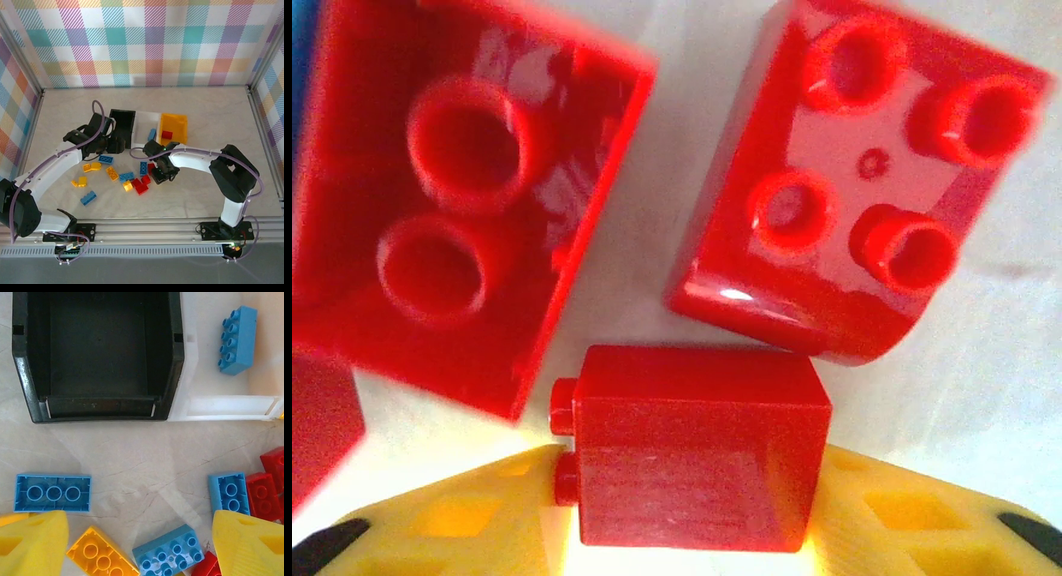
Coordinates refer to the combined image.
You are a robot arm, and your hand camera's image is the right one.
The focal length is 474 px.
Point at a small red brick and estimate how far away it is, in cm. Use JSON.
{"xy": [695, 438], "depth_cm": 7.2}
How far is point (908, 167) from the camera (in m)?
0.054
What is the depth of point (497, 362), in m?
0.060
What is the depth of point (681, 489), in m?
0.076
